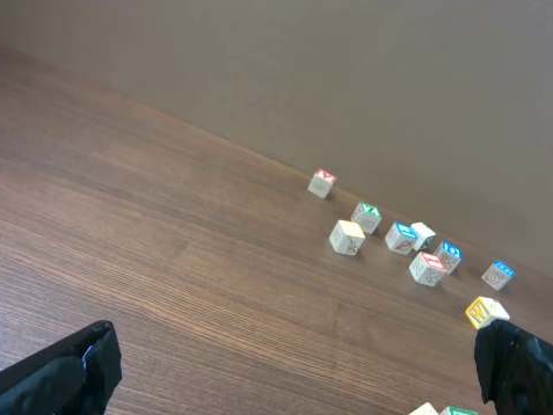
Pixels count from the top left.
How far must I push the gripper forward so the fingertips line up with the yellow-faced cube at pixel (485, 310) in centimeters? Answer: 27.6 cm.
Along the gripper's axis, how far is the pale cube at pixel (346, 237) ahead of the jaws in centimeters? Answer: 32.6 cm.
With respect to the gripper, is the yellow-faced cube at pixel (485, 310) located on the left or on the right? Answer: Right.
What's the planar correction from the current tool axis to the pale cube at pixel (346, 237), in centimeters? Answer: 5.1 cm to the right, then 16.3 cm down.
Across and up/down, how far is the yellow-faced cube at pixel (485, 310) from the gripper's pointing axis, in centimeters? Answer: 21.6 cm to the right, then 23.4 cm down.
